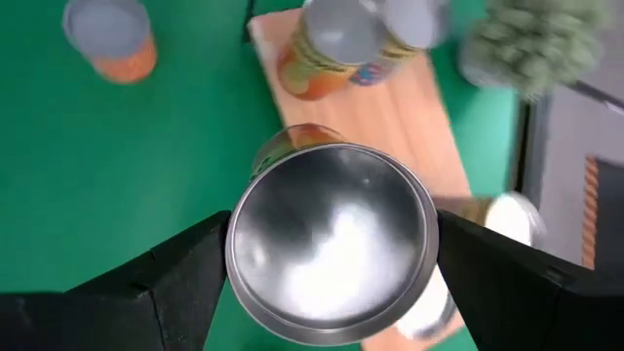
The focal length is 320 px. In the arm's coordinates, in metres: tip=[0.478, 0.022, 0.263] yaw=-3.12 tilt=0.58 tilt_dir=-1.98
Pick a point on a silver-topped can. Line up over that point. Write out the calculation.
Silver-topped can: pixel (331, 243)
Going straight down, the gripper lands at: (340, 228)
Error right in the picture: about -0.004 m
Error up in the picture: about -0.004 m
Picture right, in the arm's axes = (cos(yaw), sin(yaw)) = (cos(-3.12), sin(-3.12)) = (-1.000, -0.022)
Picture up, in the arm's axes = (-sin(yaw), cos(yaw)) = (0.022, -1.000)
Move = error right * picture right + error up * picture up = -0.004 * (-1.000, -0.022) + (-0.004) * (0.022, -1.000) = (0.004, 0.004) m
New position = tip + move = (0.478, 0.022) + (0.004, 0.004) = (0.482, 0.026) m
Distance to move = sqrt(0.004^2 + 0.004^2) = 0.006 m
Lined up already (within 0.02 m)? 0.006 < 0.02, so yes
